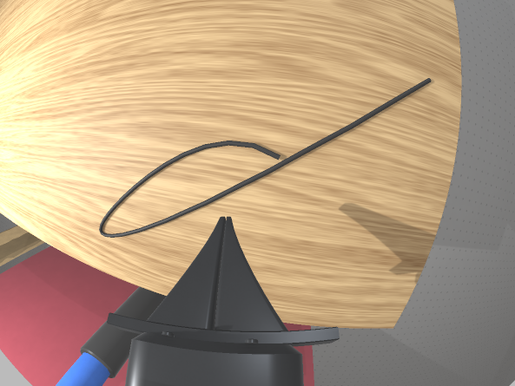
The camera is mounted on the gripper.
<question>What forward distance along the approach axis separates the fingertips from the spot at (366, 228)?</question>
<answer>21 mm</answer>
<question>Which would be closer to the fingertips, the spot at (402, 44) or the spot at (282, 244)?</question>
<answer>the spot at (282, 244)</answer>
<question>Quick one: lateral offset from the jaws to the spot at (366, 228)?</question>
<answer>110 mm right</answer>
